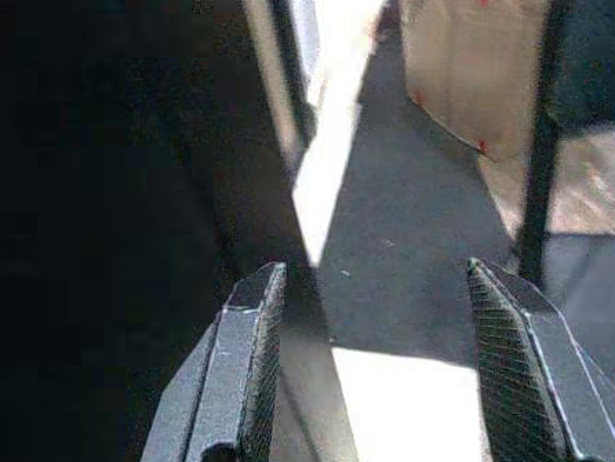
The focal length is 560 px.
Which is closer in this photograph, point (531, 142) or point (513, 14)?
point (531, 142)

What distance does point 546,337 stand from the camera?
3.22 inches

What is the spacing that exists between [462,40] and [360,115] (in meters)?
0.285

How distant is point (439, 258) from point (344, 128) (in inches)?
13.94

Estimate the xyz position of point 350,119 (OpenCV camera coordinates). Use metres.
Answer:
(0.091, -0.231, 1.153)

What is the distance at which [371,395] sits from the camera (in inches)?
32.37

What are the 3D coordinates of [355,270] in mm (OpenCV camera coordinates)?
(80, 65, 938)

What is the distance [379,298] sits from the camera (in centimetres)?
90.6

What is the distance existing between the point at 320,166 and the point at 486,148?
0.309 m

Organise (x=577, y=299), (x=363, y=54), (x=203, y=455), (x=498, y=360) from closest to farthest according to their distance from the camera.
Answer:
(x=203, y=455) < (x=498, y=360) < (x=577, y=299) < (x=363, y=54)

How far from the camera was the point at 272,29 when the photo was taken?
36.78 inches

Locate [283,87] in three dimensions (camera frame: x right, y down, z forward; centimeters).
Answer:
(-4.2, -25.9, 100.4)

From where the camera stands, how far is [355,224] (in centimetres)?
99.3

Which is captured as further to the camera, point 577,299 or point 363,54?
point 363,54

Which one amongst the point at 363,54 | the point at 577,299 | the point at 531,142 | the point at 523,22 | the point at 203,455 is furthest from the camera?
the point at 363,54

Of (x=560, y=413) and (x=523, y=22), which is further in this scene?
(x=523, y=22)

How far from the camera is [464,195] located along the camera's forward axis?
1.008 m

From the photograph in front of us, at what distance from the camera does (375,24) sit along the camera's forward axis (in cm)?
134.2

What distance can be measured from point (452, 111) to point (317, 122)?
268mm

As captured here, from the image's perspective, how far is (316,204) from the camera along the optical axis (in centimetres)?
102.6

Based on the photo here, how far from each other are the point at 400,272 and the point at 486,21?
41.8 cm

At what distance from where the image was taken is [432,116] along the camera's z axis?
1122 millimetres
